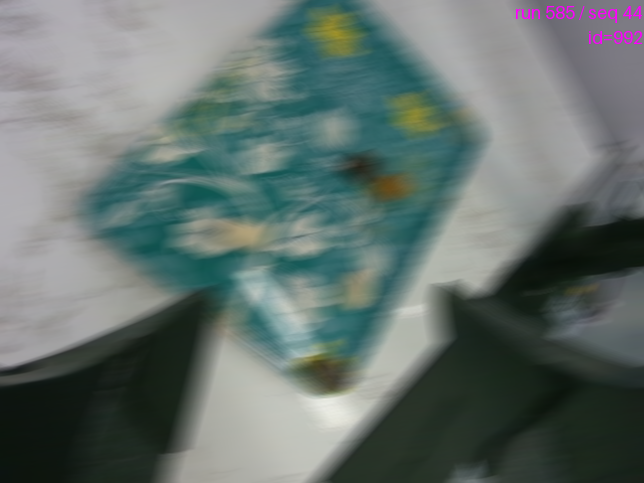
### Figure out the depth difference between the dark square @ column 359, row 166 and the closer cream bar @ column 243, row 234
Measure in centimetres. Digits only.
6.8

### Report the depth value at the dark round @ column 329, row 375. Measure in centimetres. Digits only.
34.1

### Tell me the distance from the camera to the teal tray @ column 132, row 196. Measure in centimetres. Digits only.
31.3

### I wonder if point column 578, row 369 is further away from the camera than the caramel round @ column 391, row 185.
Nope.

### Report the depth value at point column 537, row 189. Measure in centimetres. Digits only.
55.8

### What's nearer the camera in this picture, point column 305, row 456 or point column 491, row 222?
point column 305, row 456

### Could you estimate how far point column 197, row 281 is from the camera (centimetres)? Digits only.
32.4

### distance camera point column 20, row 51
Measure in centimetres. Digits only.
30.1

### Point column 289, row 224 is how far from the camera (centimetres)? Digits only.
36.9

